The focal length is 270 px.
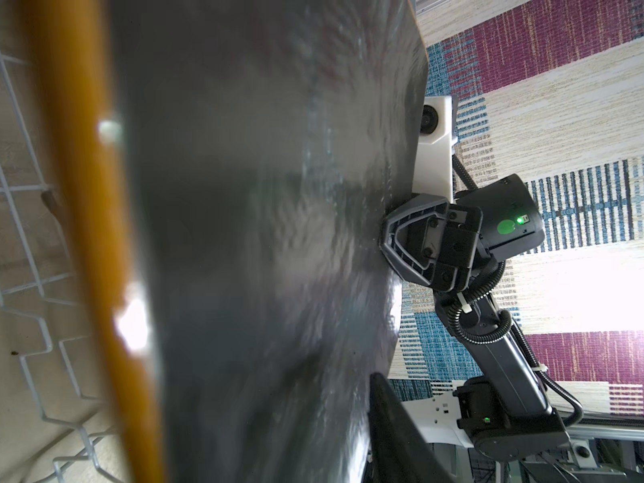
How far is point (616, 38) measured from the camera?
508 millimetres

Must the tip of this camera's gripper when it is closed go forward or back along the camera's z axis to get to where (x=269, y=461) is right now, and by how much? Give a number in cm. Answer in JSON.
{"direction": "back", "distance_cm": 3.5}

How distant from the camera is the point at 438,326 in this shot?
77.4cm

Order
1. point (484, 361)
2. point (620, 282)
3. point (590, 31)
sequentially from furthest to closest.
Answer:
point (620, 282) → point (590, 31) → point (484, 361)

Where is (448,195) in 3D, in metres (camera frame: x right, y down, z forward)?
(0.111, -0.039, 0.238)

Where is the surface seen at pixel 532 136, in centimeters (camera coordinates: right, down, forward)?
(45.9, -21.4, 58.8)

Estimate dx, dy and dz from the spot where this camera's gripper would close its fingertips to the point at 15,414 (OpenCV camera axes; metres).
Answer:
(-0.254, 0.088, 0.130)

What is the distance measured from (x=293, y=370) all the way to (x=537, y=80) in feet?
2.455

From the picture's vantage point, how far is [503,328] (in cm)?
31.3

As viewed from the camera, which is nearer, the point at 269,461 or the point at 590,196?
the point at 269,461

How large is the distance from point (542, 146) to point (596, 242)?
23.1 centimetres

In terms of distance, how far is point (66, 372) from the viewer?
0.848ft

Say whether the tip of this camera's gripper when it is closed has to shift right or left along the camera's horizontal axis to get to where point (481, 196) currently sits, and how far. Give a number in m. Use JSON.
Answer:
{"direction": "right", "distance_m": 0.163}

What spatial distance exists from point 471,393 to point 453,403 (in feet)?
0.118

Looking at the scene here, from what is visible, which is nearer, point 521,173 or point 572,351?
point 521,173

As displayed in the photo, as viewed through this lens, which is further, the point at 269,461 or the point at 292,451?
the point at 292,451

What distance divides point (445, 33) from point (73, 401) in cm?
84.3

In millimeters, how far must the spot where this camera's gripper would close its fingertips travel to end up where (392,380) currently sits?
898

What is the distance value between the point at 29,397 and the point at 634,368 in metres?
1.071

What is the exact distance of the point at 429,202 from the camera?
7.78 inches

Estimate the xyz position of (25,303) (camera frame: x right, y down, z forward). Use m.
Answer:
(-0.266, 0.052, 0.239)

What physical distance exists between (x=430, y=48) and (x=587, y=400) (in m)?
0.895

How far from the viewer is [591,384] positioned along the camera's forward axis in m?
0.685

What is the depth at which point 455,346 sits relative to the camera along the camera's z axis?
2.541ft

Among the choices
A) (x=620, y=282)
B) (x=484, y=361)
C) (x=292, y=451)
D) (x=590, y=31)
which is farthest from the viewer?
(x=620, y=282)

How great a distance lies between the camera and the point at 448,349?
78.5 centimetres

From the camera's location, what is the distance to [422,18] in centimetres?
59.9
